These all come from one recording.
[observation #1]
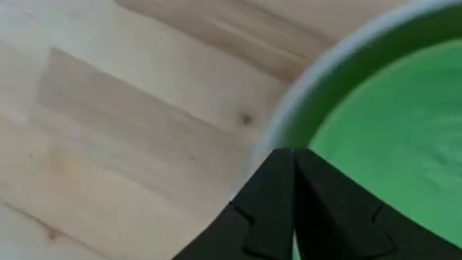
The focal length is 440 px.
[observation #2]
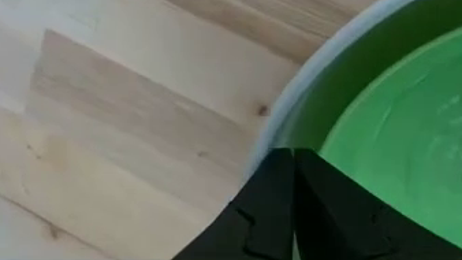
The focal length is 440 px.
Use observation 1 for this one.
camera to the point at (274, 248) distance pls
approx. 6.2 centimeters
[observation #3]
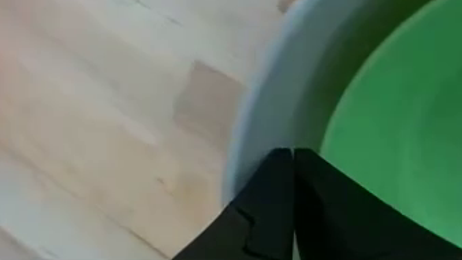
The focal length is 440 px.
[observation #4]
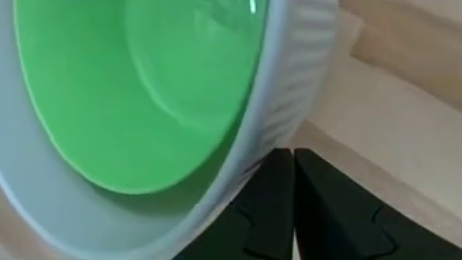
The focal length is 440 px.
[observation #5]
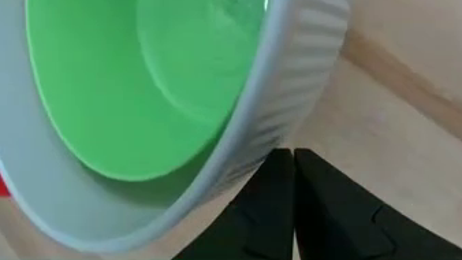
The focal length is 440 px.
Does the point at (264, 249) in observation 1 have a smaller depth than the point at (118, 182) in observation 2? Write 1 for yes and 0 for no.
1
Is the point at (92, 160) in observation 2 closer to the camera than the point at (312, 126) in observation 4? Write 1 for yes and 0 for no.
0
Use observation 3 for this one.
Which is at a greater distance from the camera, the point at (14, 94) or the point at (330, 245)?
the point at (14, 94)
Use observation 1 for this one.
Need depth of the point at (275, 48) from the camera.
approx. 18.1 centimeters
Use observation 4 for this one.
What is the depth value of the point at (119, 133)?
approx. 15.5 centimeters
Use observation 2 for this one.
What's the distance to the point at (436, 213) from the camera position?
approx. 15.3 centimeters
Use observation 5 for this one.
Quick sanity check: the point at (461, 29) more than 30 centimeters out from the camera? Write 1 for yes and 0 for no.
0
